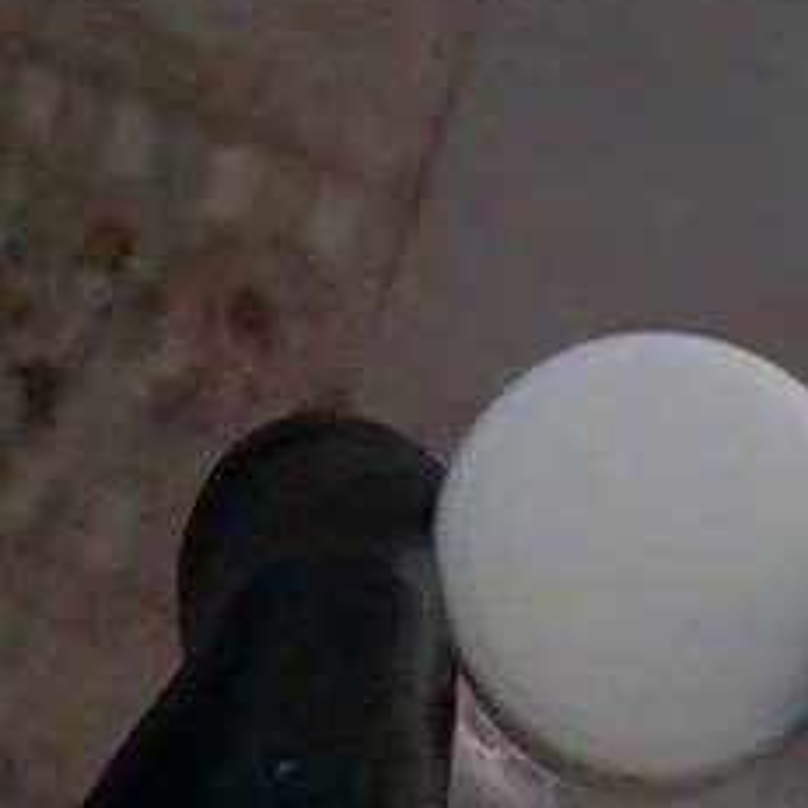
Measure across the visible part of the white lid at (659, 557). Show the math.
Physical span ≈ 2.7 cm
Edge pixels: (659, 334), (659, 778)
Span in pixels = 778 - 334 = 444 px
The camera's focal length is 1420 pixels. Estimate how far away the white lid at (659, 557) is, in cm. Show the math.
Distance from the camera = focal length * physical span / span in pixels = 1420 * 2.7 / 444 = 8.6 cm
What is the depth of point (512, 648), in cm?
8.5
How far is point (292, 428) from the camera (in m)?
0.098
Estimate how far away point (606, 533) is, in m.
0.086
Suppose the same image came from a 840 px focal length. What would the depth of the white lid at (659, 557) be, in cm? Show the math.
Distance from the camera = focal length * physical span / span in pixels = 840 * 2.7 / 444 = 5.1 cm
